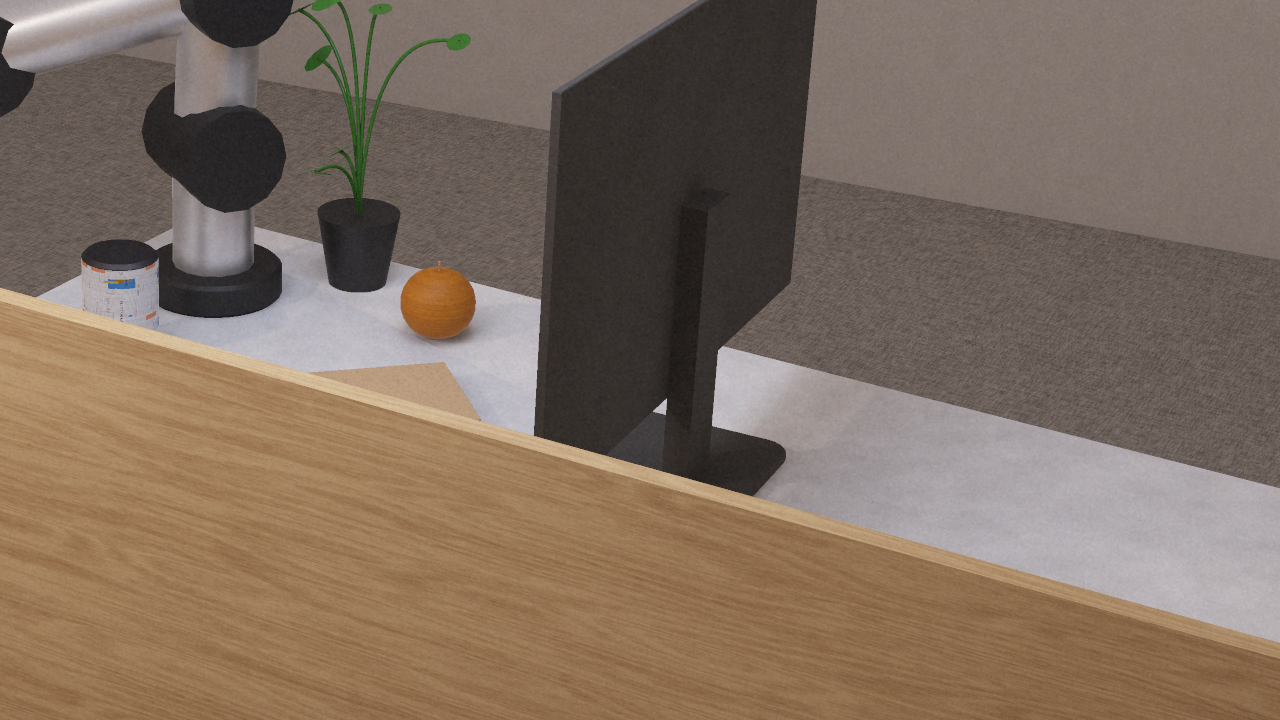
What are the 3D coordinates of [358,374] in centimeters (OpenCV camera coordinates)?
(-27.3, 1.4, 262.2)

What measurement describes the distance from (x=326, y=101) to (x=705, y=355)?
3624 mm

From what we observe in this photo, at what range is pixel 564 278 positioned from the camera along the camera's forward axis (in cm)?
215.5

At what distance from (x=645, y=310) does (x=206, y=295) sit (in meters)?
0.612

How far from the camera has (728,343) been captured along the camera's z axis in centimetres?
486.6

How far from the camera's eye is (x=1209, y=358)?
4.946 metres

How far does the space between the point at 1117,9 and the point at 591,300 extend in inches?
131.66

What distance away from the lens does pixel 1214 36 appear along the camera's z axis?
17.412 ft

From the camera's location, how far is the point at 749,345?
15.958ft

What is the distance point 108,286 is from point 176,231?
0.189 metres

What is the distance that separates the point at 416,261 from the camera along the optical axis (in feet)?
16.818

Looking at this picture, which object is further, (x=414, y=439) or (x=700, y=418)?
(x=700, y=418)

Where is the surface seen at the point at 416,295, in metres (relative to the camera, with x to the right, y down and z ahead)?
(-0.225, -0.065, 2.728)

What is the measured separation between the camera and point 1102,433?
4618 millimetres

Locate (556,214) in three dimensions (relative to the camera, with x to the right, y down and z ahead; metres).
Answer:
(-0.065, -0.114, 2.111)

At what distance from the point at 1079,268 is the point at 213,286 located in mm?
2866

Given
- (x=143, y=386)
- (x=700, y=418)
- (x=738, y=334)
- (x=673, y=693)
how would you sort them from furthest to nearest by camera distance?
1. (x=738, y=334)
2. (x=700, y=418)
3. (x=143, y=386)
4. (x=673, y=693)

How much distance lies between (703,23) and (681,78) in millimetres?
57

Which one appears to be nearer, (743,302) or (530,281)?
(743,302)

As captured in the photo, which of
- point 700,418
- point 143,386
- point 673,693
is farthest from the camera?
point 700,418

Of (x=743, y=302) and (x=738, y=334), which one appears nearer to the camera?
(x=743, y=302)

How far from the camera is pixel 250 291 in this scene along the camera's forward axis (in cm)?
277.8

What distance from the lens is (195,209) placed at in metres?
2.758
